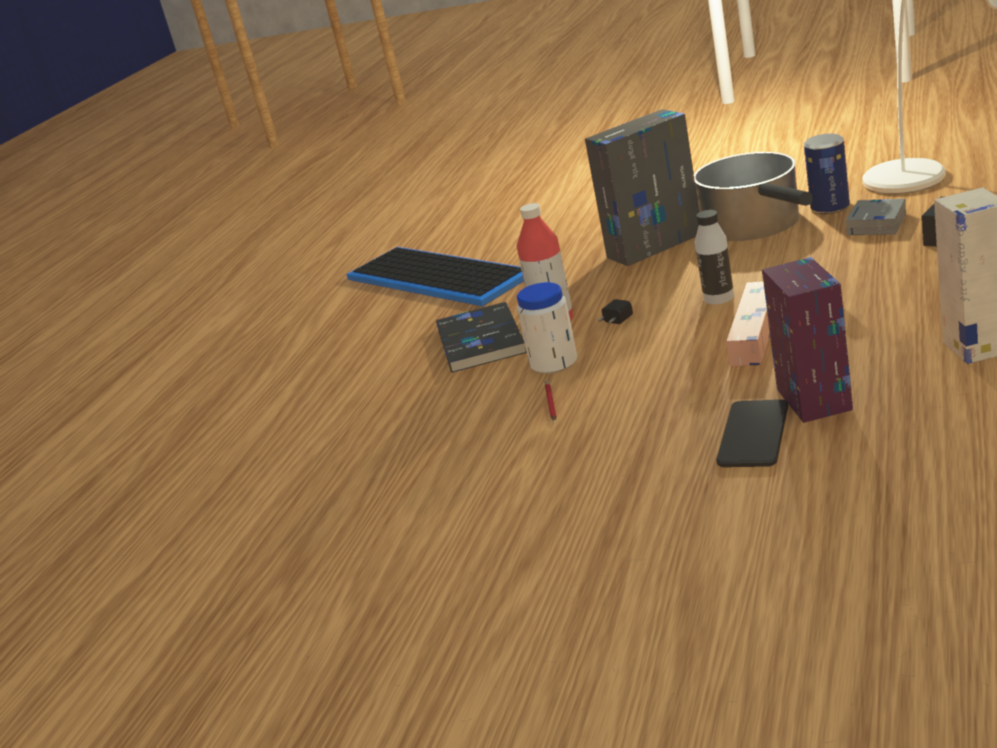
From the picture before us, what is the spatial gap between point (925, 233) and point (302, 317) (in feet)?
3.43

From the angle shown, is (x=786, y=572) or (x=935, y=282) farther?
(x=935, y=282)

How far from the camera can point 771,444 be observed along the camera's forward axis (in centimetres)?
150.3

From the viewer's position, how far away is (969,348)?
5.181 ft

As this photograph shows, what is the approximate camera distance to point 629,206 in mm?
2069

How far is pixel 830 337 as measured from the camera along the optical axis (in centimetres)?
150.1

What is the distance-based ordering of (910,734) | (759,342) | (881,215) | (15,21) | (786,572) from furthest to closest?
(15,21) > (881,215) > (759,342) > (786,572) > (910,734)

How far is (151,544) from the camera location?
5.310 ft

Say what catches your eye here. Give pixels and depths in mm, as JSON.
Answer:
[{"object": "jar", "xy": [546, 327], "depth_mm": 1772}, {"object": "phone", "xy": [753, 434], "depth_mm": 1532}]

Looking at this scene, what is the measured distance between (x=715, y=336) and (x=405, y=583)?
2.093ft

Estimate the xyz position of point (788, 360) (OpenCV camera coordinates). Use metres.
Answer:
(0.355, -0.017, 1.541)

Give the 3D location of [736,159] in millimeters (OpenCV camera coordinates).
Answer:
(417, -375, 2201)

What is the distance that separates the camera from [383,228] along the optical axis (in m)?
2.55

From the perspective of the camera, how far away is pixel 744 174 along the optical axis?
221.0 cm

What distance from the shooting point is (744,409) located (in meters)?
1.59

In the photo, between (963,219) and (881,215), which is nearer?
(963,219)

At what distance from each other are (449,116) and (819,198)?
135.7 cm

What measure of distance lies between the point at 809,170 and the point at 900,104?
19.4 cm
